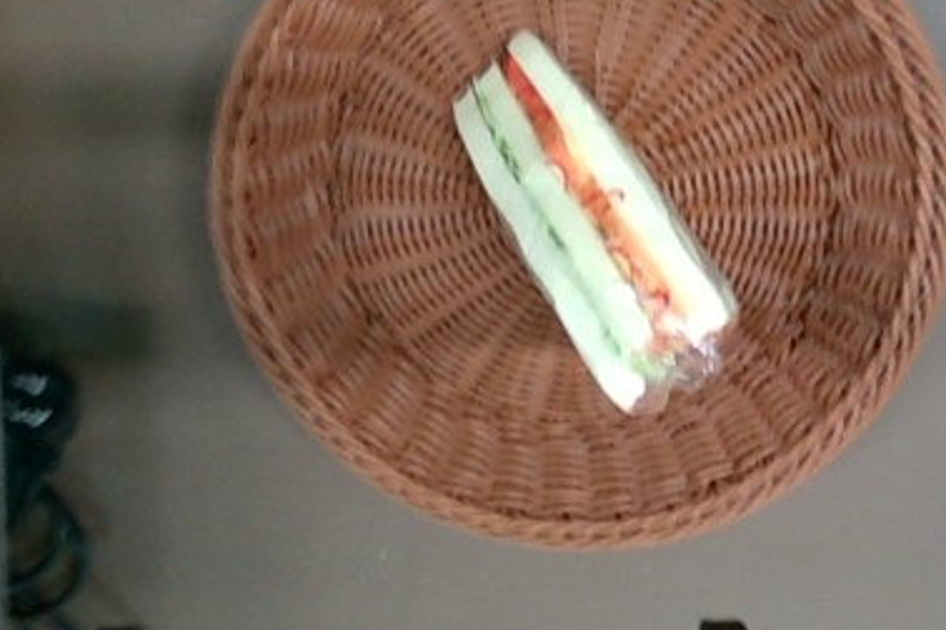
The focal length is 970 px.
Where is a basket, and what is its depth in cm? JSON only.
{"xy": [326, 321], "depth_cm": 42.6}
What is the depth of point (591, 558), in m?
0.493
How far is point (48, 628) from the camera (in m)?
0.513
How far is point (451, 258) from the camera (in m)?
0.430
